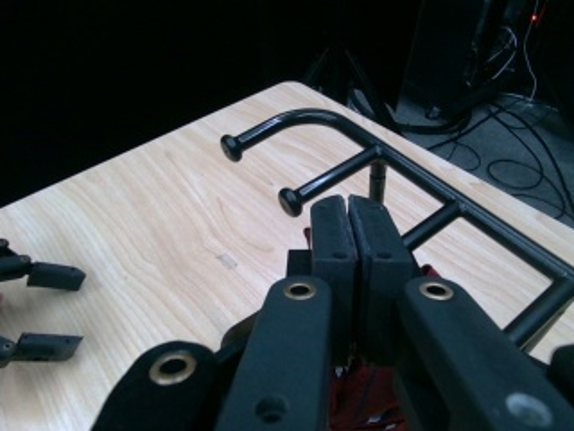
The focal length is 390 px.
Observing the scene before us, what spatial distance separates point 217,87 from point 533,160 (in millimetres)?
1155

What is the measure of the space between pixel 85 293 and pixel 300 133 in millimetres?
303

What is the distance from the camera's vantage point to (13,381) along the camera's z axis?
1.018 feet

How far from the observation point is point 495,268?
343 millimetres

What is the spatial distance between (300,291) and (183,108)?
1143 millimetres

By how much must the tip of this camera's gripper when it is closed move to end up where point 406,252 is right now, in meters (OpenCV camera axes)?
(0.009, 0.001, -0.029)

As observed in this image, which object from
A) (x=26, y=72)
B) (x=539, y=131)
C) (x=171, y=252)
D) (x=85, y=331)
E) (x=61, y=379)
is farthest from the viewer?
(x=539, y=131)

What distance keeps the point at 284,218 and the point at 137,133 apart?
800 mm

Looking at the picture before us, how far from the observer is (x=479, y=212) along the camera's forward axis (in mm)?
139

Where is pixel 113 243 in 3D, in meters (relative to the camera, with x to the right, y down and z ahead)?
(-0.172, 0.028, 0.401)

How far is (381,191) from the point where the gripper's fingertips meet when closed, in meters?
0.08

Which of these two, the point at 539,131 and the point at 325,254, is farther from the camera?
the point at 539,131

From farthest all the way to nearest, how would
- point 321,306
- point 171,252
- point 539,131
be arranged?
1. point 539,131
2. point 171,252
3. point 321,306

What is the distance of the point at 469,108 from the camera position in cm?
152.7

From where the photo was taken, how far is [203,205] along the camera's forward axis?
0.43m

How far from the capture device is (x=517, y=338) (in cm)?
10.8

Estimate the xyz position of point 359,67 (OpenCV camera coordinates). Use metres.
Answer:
(0.269, -0.546, 1.421)

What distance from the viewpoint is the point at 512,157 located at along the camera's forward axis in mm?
1403

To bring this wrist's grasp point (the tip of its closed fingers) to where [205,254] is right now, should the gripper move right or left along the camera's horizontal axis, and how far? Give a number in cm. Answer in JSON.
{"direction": "left", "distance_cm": 9.4}

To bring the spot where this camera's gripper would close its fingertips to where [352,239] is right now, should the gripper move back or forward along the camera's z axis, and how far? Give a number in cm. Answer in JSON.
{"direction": "back", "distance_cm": 1.9}

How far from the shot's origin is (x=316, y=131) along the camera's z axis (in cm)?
50.7

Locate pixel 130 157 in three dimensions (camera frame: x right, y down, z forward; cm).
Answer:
(-19.4, -7.2, 49.6)

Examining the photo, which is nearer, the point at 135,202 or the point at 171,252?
the point at 171,252

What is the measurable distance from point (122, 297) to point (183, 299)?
56 millimetres

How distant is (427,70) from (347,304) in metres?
1.55

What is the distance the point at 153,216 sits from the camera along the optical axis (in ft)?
1.39

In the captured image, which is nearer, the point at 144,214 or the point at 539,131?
the point at 144,214
